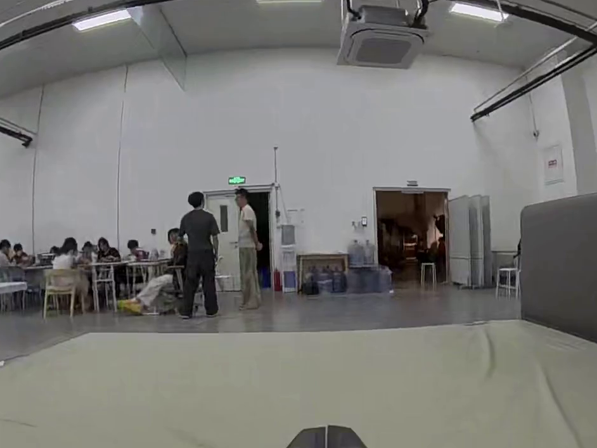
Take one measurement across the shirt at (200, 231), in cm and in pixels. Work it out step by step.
Actual size ≈ 65.8 cm
Edge pixels: (192, 209), (209, 256)
Apparent size = √((209 - 192)² + (256 - 209)²) = 50 px
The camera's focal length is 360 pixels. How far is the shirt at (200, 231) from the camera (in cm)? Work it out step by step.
Depth = focal length × actual size / apparent size = 360 × 65.8 / 50 = 473.8 cm
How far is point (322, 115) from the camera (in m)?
7.024
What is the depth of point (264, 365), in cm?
101.4
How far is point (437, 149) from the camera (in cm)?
721.8
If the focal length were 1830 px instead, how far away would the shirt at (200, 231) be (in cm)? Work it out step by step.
Depth = focal length × actual size / apparent size = 1830 × 65.8 / 50 = 2408.3 cm
